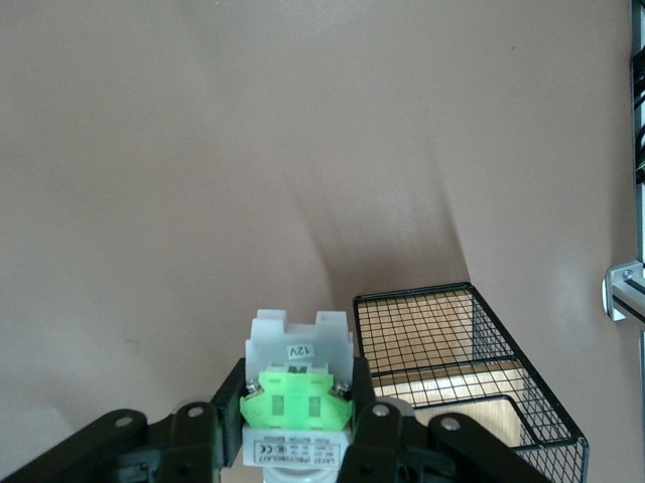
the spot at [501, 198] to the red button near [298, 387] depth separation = 35cm.
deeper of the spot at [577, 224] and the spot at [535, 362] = The spot at [535, 362].
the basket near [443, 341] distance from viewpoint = 43cm.
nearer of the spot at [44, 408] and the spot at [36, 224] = The spot at [36, 224].
